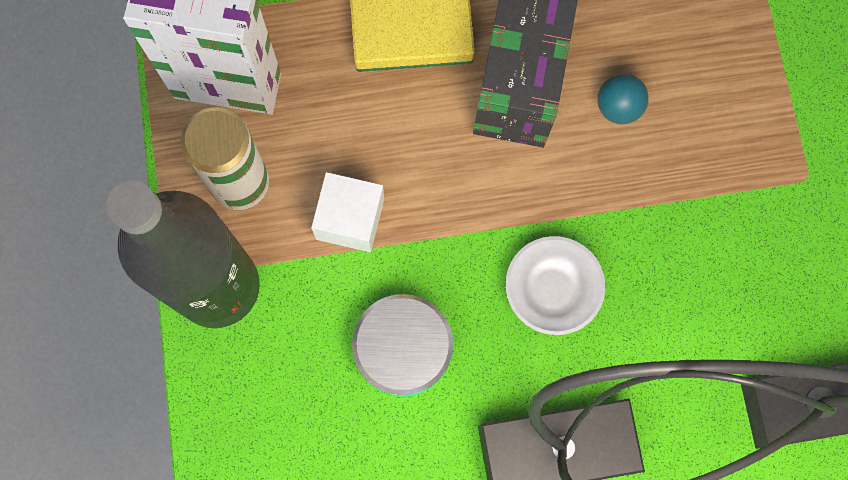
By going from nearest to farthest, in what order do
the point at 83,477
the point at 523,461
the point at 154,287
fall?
the point at 154,287
the point at 523,461
the point at 83,477

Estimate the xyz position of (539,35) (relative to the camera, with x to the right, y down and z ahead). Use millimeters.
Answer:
(96, -170, 920)

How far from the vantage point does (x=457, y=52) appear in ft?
3.24

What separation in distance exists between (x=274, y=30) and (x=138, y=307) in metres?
1.01

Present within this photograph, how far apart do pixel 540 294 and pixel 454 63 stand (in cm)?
22.5

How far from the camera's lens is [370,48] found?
3.238 feet

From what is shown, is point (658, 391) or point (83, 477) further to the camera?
point (83, 477)

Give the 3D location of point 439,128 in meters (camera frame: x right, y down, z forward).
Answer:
(0.014, -0.101, 0.999)

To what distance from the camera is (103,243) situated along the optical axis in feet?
6.36

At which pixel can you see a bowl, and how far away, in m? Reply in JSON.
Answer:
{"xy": [555, 285], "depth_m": 0.968}

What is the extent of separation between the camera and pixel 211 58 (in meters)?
0.88

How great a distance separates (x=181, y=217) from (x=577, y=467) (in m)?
0.38

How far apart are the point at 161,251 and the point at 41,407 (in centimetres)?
126.9

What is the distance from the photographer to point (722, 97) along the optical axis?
3.308 feet

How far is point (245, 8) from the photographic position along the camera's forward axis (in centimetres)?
82.5

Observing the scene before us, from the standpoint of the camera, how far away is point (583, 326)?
938 millimetres

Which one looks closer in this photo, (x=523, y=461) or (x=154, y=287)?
(x=154, y=287)

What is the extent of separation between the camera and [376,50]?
987 mm

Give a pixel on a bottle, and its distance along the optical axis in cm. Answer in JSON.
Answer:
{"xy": [183, 254], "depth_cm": 74.8}
